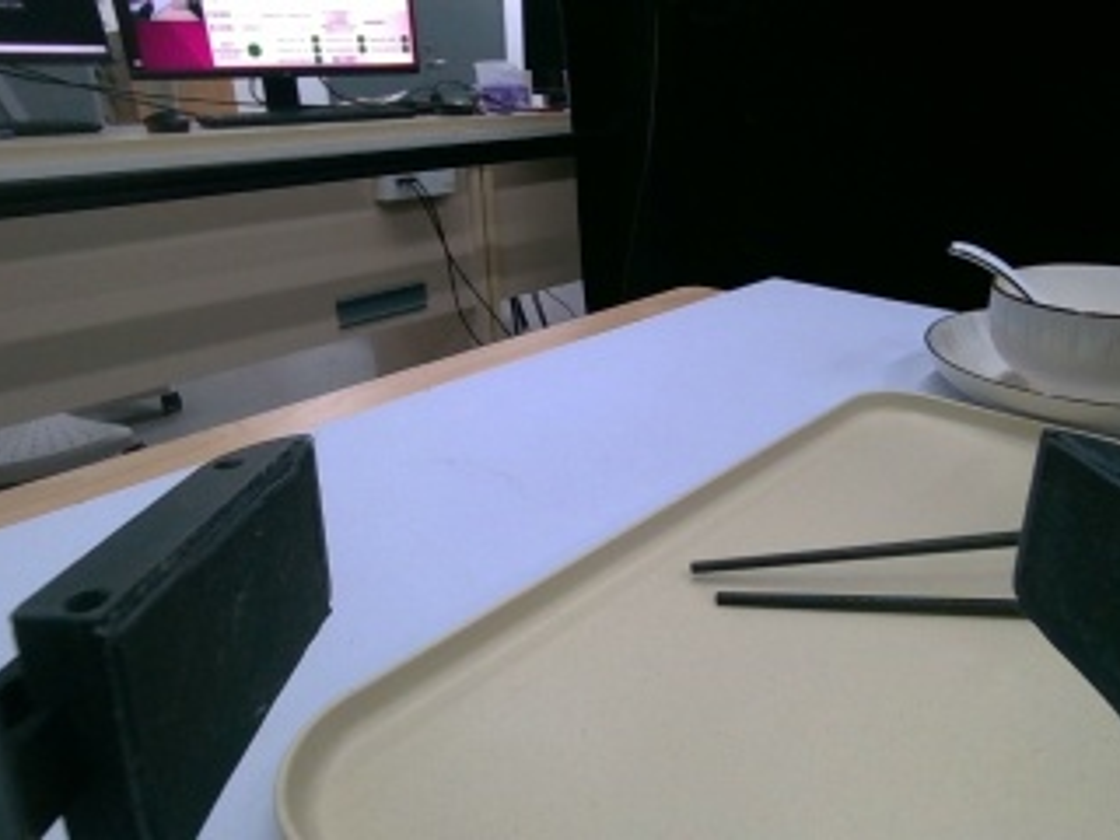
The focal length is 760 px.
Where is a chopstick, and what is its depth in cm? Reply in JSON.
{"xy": [995, 537], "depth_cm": 29.2}
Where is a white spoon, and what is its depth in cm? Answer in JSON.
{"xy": [960, 250], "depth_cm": 44.3}
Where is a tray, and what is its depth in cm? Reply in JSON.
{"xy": [631, 708], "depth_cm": 23.2}
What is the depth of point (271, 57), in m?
1.50
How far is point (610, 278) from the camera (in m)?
1.51
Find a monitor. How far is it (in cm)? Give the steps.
Pixel: (278, 43)
Opposite edges: (127, 56), (418, 56)
Size in pixels = 418 - 127 = 291 px
Physical size: about 56.5 cm
Distance from the camera = focal length * physical size / size in pixels = 760 * 56.5 / 291 = 147.6 cm
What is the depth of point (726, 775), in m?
0.21
